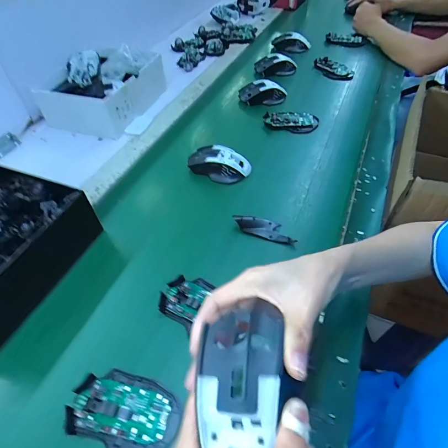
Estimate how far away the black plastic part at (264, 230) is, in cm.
47.4
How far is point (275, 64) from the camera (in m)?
0.814
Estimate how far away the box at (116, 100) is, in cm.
73.7
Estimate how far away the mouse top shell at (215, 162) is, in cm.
56.8
